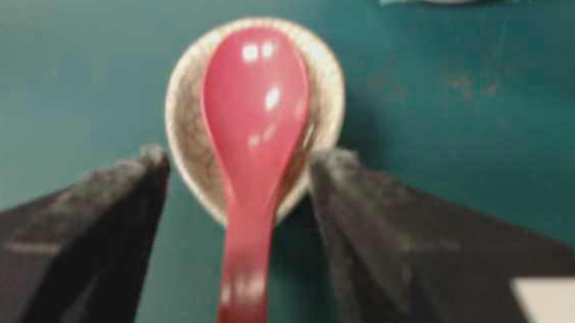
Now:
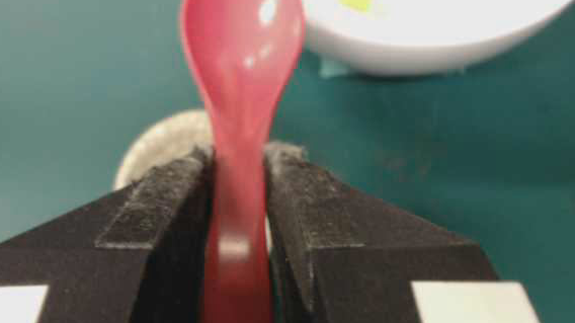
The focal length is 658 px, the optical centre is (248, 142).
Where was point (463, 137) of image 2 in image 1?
[534, 56]
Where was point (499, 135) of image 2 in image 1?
[574, 53]
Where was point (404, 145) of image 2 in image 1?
[470, 65]
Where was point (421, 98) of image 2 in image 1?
[487, 21]
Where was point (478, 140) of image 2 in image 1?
[551, 59]
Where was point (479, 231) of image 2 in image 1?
[557, 146]
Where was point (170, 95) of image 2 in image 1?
[220, 23]
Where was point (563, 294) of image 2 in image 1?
out of view
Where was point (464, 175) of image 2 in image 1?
[537, 93]
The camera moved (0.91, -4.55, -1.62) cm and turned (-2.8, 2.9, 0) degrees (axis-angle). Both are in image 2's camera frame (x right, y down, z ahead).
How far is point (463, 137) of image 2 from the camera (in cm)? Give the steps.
Same point in image 1: (534, 56)
Lens distortion: small
With the camera's turn undone = (534, 56) rotated by (2.8, -2.9, 0) degrees = (497, 25)
Shift in y = 25 - 137 = -112 px
Pixels from centre = 25 - 142 = -117 px
Depth = (focal length * move down - pixels from centre * move ahead) / shift = (658 * (-4.55) - (-117) * (-1.62)) / (-112) = (-2993.9 - 189.54) / (-112) = -3183.44 / (-112) = 28.4 cm
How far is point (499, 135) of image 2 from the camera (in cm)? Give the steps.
Same point in image 1: (574, 53)
Lens distortion: small
With the camera's turn undone = (574, 53) rotated by (2.8, -2.9, 0) degrees = (536, 22)
Shift in y = 22 - 135 = -113 px
Pixels from centre = 22 - 142 = -120 px
Depth = (focal length * move down - pixels from centre * move ahead) / shift = (658 * (-4.55) - (-120) * (-1.62)) / (-113) = (-2993.9 - 194.4) / (-113) = -3188.3 / (-113) = 28.2 cm
